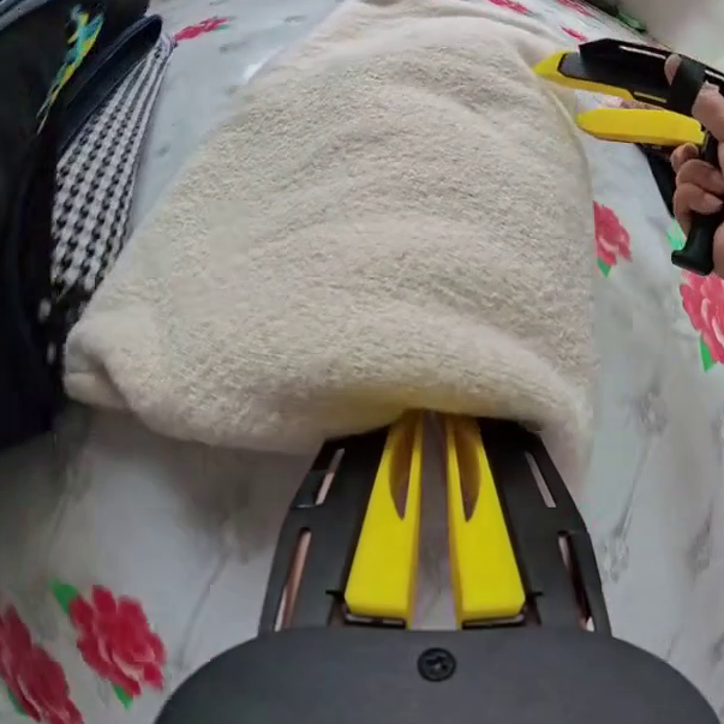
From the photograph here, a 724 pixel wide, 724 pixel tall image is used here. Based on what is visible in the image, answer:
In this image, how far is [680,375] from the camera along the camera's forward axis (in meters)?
0.209

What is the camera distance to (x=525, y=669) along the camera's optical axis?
3.4cm

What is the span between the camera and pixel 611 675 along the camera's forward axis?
0.028 m

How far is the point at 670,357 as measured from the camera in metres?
0.213

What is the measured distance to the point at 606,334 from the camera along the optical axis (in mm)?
213

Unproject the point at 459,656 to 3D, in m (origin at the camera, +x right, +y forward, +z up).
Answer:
(0.013, 0.039, -0.047)

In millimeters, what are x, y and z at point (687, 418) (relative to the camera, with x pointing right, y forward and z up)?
(280, 197, -42)

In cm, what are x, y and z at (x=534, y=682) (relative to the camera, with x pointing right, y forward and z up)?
(2.4, 3.2, -5.0)

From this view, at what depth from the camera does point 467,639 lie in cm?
4.1

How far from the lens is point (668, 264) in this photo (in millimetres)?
250

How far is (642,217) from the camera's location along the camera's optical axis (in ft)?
0.880

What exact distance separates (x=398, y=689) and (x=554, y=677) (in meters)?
0.025

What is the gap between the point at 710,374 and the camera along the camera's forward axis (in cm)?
21.3

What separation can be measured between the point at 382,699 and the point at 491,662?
0.74 inches
